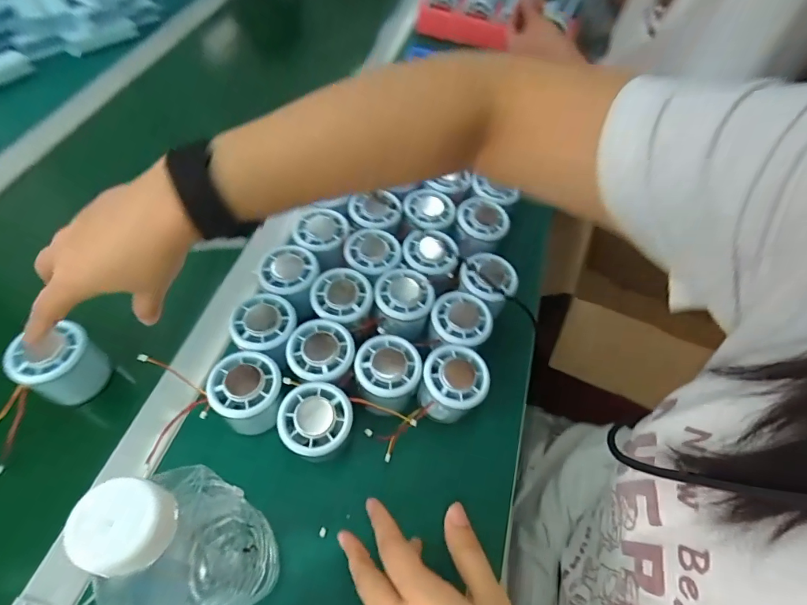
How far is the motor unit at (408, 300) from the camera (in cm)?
43.2
